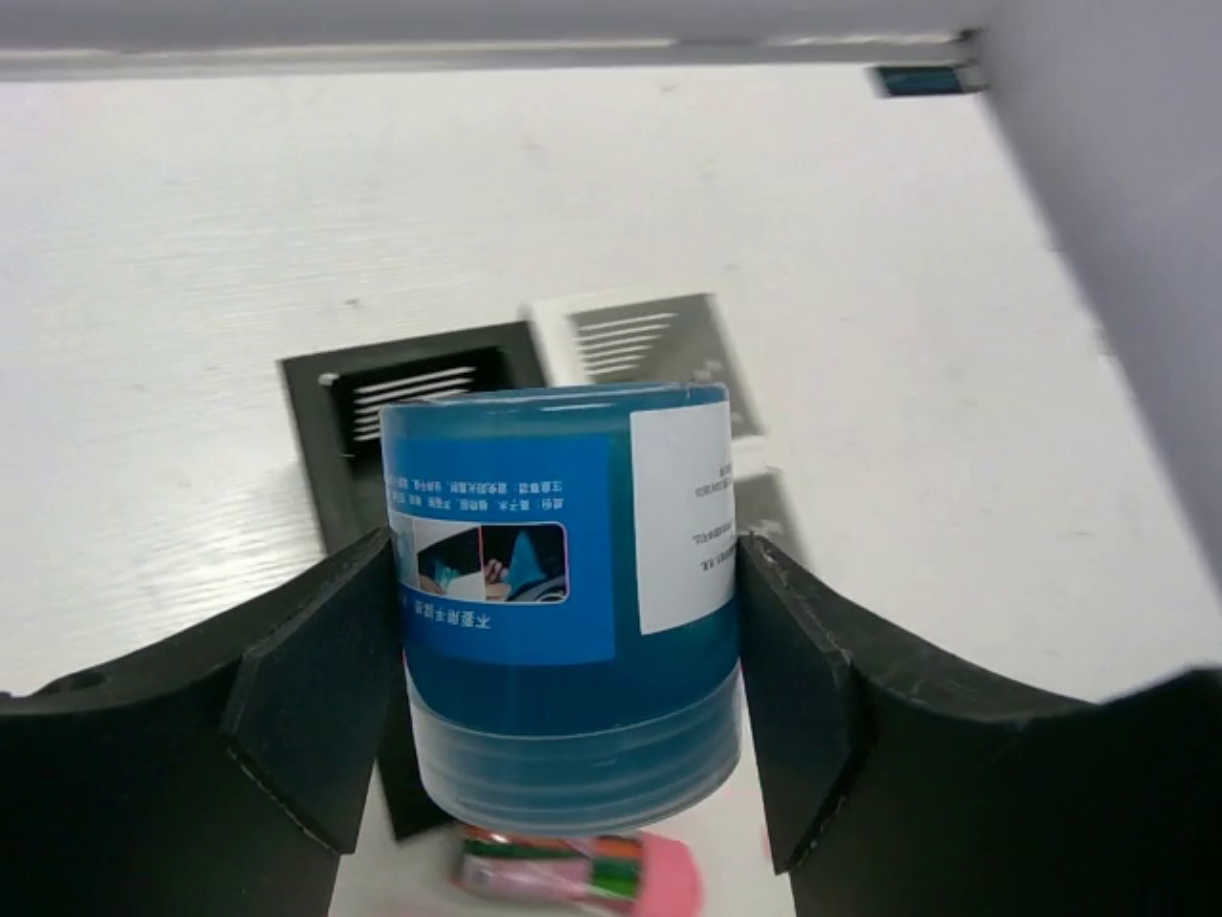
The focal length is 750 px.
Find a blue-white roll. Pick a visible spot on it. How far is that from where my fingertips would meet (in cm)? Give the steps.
Where the fingertips would meet: pixel (569, 550), depth ≈ 14.9 cm
Blue-white roll: pixel (554, 516), depth ≈ 11.3 cm
Forward = object depth - fingertip depth = 11.3 - 14.9 = -3.6 cm
Right of the fingertips ≈ -0.1 cm
Down from the fingertips ≈ -0.9 cm
Distance = √(forward² + right² + down²) = √((-3.6)² + (-0.1)² + (-0.9)²) = 3.7 cm
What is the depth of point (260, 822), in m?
0.085
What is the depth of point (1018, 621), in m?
0.521
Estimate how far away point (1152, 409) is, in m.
0.636
